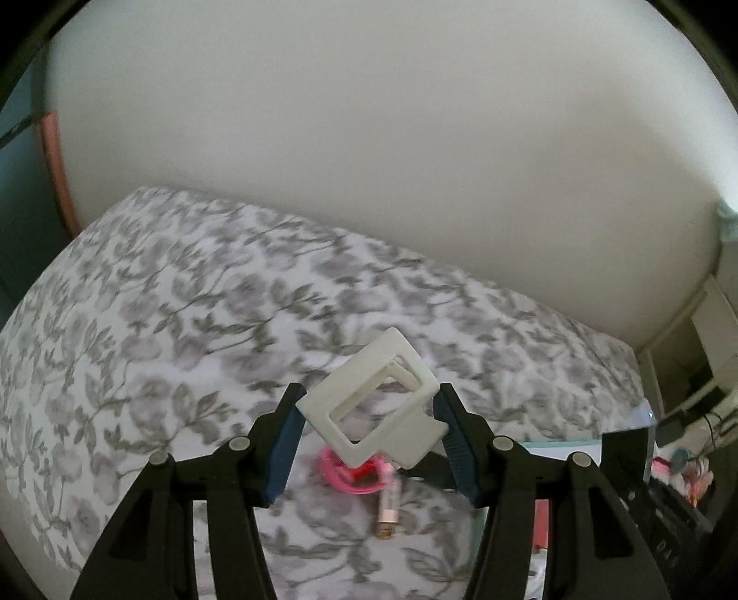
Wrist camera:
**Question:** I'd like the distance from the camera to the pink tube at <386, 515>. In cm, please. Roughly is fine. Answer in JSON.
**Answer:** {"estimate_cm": 21}

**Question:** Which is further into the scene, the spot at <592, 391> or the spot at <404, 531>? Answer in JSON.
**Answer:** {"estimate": "spot at <592, 391>"}

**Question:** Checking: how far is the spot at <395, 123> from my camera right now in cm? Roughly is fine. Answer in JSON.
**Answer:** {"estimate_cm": 36}

